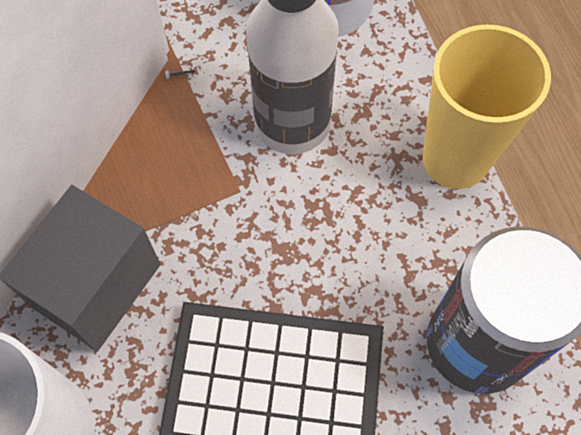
Input: What's the camera depth reading for the cup located at (485, 88)?
1) 939 mm
2) 518 mm
Output: 2
Input: What is the distance between the camera and the can located at (509, 309)?
1) 392 mm
2) 579 mm
Output: 1
Input: Along the viewing direction, how far away is the block located at (83, 267)?
1) 319 mm
2) 221 mm
3) 459 mm
Output: 3
Input: Depth of the spot at (110, 35) from the viewer?
1) 495 mm
2) 802 mm
Output: 1
Input: What's the camera depth reading for the spot at (74, 238)?
1) 972 mm
2) 466 mm
Output: 2
Input: Length of the straight line joining the spot at (302, 368) and the block located at (83, 267)?
1) 76 mm
2) 147 mm
Output: 2
